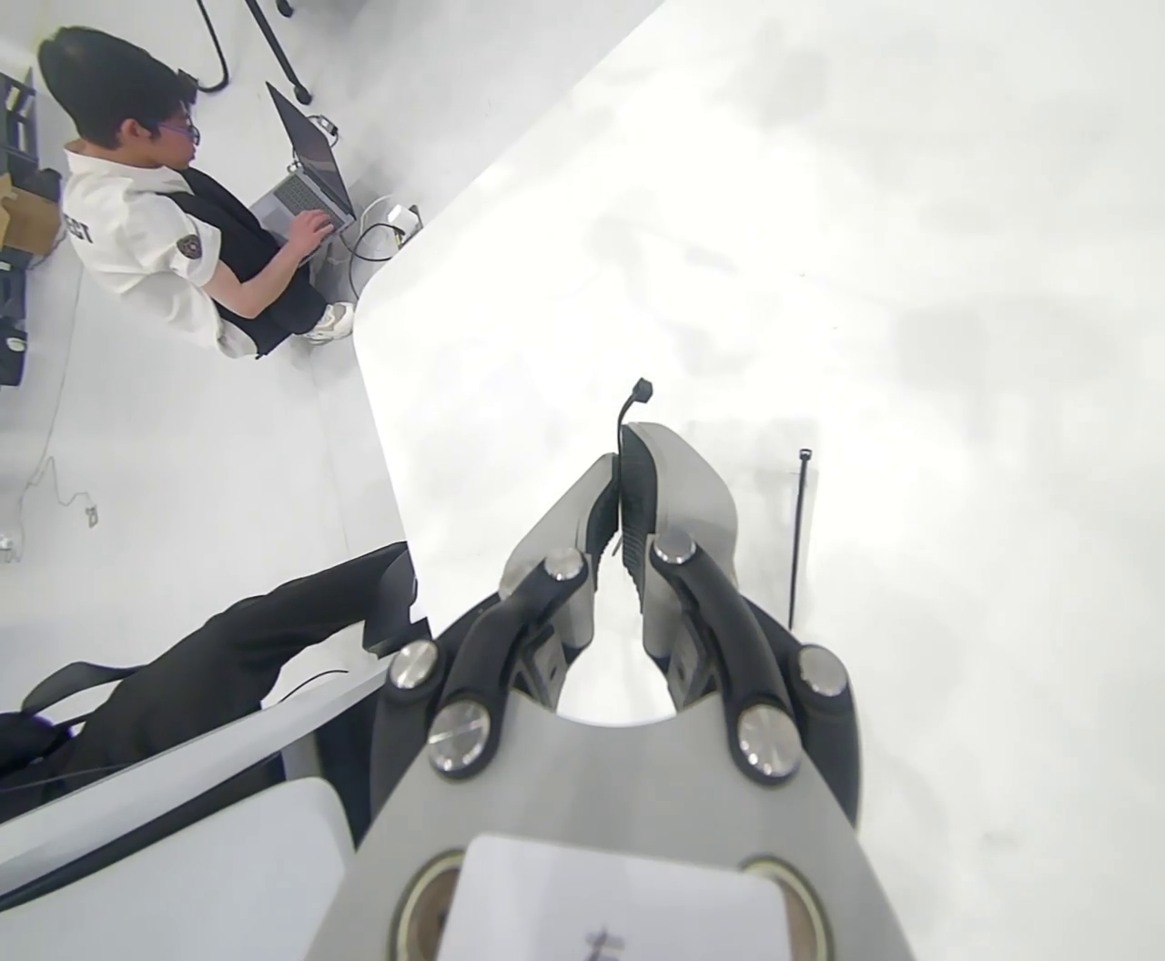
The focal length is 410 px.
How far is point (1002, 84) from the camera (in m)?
0.182
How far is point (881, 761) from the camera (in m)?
0.188
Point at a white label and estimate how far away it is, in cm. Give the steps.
Position in the image: (528, 899)
Edges: (454, 897), (782, 897)
Apparent span = 782 - 454 = 328 px
True span ~ 3.6 cm
Depth = focal length * true span / apparent span = 410 * 3.6 / 328 = 4.5 cm
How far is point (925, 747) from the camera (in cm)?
18.1
